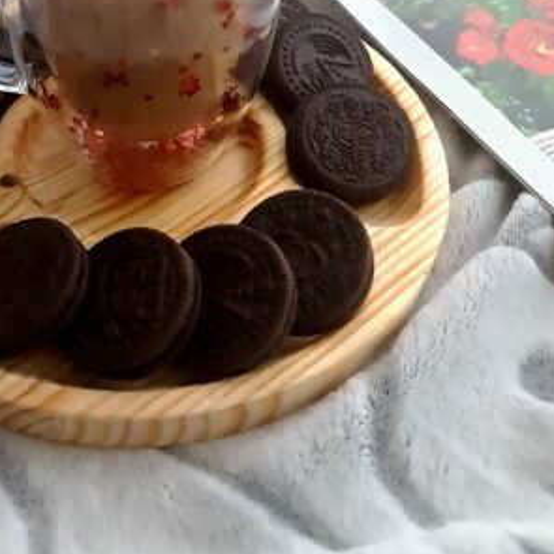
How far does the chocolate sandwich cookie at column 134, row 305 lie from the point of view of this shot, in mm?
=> 536
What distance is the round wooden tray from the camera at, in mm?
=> 603
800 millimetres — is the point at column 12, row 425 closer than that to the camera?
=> yes
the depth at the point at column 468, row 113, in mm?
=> 640
